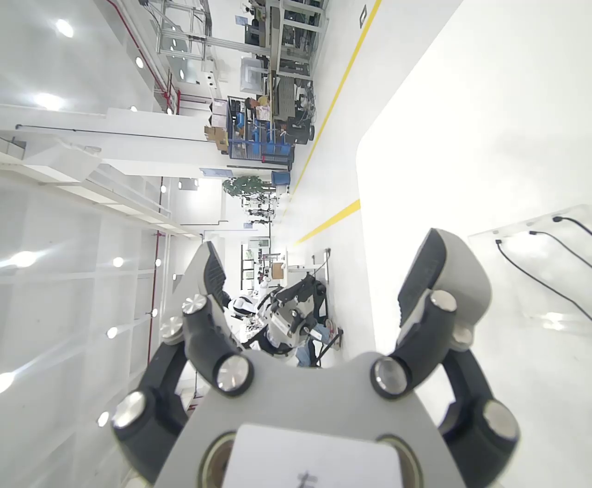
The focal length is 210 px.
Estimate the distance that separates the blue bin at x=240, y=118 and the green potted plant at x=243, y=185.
168.0 centimetres.
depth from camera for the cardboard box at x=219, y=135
463.0 centimetres.
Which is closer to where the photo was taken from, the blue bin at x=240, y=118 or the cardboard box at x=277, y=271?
The cardboard box.
